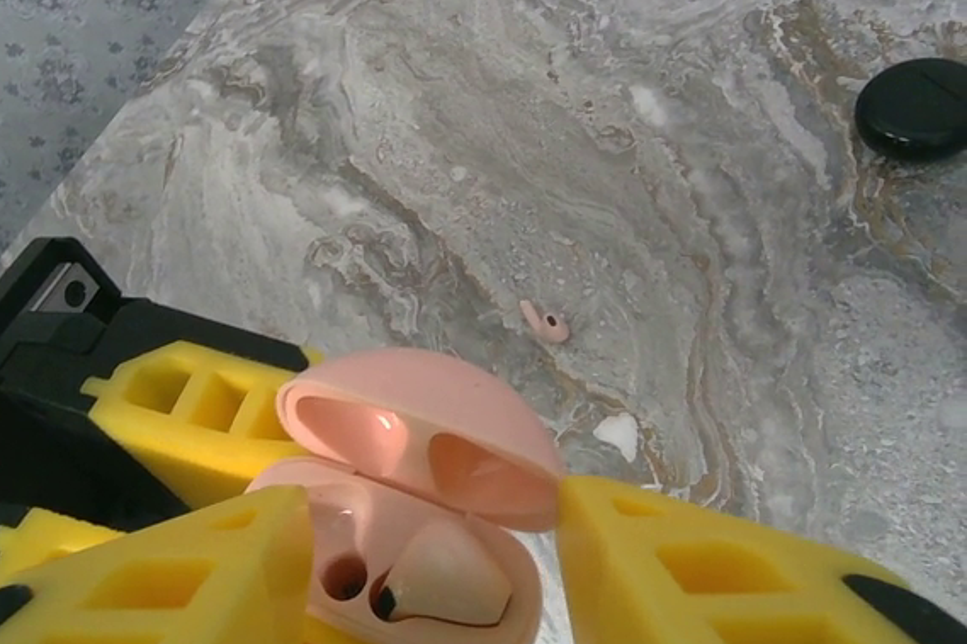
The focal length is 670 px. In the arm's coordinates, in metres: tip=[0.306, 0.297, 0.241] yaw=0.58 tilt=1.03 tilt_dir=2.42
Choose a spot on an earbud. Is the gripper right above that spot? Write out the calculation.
Earbud: at (444, 580)
Where the gripper would land: (457, 518)
Error right in the image ~ -0.002 m
Error up in the image ~ -0.009 m
Image right, in the arm's axes = (cos(yaw), sin(yaw)) = (cos(0.58), sin(0.58)) = (0.836, 0.548)
Image up, in the arm's axes = (-sin(yaw), cos(yaw)) = (-0.548, 0.836)
Move = error right * image right + error up * image up = -0.002 * (0.836, 0.548) + (-0.009) * (-0.548, 0.836) = (0.003, -0.009) m
Target = tip + move = (0.306, 0.297) + (0.003, -0.009) = (0.309, 0.288) m
Distance to move = sqrt(0.003**2 + (-0.009)**2) = 0.009 m
Lined up (within 0.02 m)? 0.009 < 0.02, so yes
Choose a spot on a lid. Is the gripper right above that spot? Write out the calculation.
Lid: at (420, 420)
Where the gripper would land: (457, 518)
Error right in the image ~ -0.001 m
Error up in the image ~ 0.011 m
Image right, in the arm's axes = (cos(yaw), sin(yaw)) = (cos(0.58), sin(0.58)) = (0.836, 0.548)
Image up, in the arm's axes = (-sin(yaw), cos(yaw)) = (-0.548, 0.836)
Move = error right * image right + error up * image up = -0.001 * (0.836, 0.548) + 0.011 * (-0.548, 0.836) = (-0.007, 0.009) m
Target = tip + move = (0.306, 0.297) + (-0.007, 0.009) = (0.299, 0.306) m
Distance to move = sqrt((-0.007)**2 + 0.009**2) = 0.011 m
Lined up (within 0.02 m)? 0.011 < 0.02, so yes
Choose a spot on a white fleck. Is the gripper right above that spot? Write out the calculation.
White fleck: at (617, 429)
Where the gripper would land: (457, 518)
Error right in the image ~ -0.006 m, after correcting for the viewing angle (in raw pixels, the point is right of the landing spot)
Error up in the image ~ 0.065 m
Image right, in the arm's axes = (cos(yaw), sin(yaw)) = (cos(0.58), sin(0.58)) = (0.836, 0.548)
Image up, in the arm's axes = (-sin(yaw), cos(yaw)) = (-0.548, 0.836)
Move = error right * image right + error up * image up = -0.006 * (0.836, 0.548) + 0.065 * (-0.548, 0.836) = (-0.041, 0.051) m
Target = tip + move = (0.306, 0.297) + (-0.041, 0.051) = (0.265, 0.348) m
Distance to move = sqrt((-0.041)**2 + 0.051**2) = 0.065 m
Lined up (within 0.02 m)? 0.065 >= 0.02, so no
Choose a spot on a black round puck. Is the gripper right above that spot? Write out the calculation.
Black round puck: at (911, 106)
Where the gripper would land: (457, 518)
Error right in the image ~ 0.142 m
Error up in the image ~ 0.181 m
Image right, in the arm's axes = (cos(yaw), sin(yaw)) = (cos(0.58), sin(0.58)) = (0.836, 0.548)
Image up, in the arm's axes = (-sin(yaw), cos(yaw)) = (-0.548, 0.836)
Move = error right * image right + error up * image up = 0.142 * (0.836, 0.548) + 0.181 * (-0.548, 0.836) = (0.020, 0.229) m
Target = tip + move = (0.306, 0.297) + (0.020, 0.229) = (0.326, 0.526) m
Distance to move = sqrt(0.020**2 + 0.229**2) = 0.230 m
Lined up (within 0.02 m)? 0.230 >= 0.02, so no
